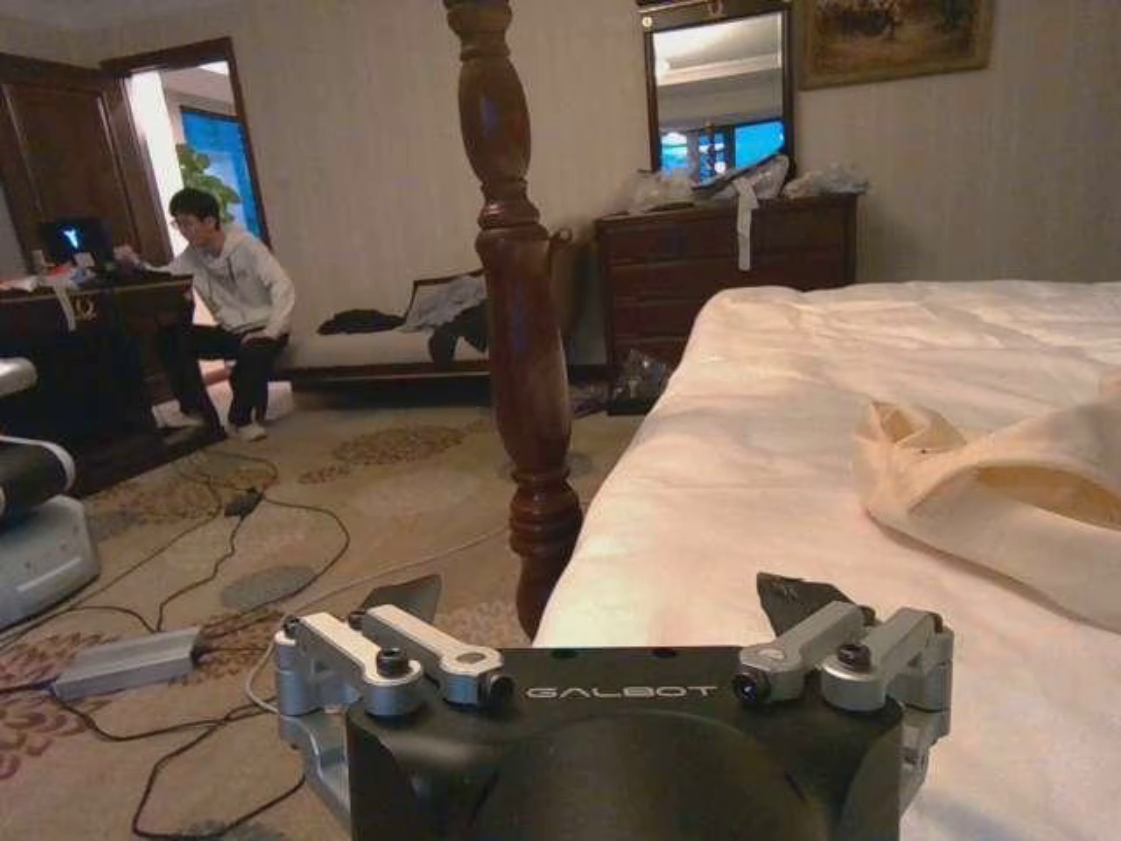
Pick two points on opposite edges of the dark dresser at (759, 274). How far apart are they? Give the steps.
Actual size ≈ 115.1 cm
Edges: (604, 294), (854, 263)
Size in the image = √((854 - 604)² + (294 - 263)²) = 252 px
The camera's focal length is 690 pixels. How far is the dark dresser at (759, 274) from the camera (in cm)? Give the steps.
Distance from the camera = focal length × actual size / size in the image = 690 × 115.1 / 252 = 315.2 cm
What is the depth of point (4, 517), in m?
1.679
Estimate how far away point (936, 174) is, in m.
3.350
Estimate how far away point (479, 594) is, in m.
1.701
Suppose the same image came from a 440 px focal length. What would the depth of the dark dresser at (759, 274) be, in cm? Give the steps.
Distance from the camera = focal length × actual size / size in the image = 440 × 115.1 / 252 = 201.0 cm
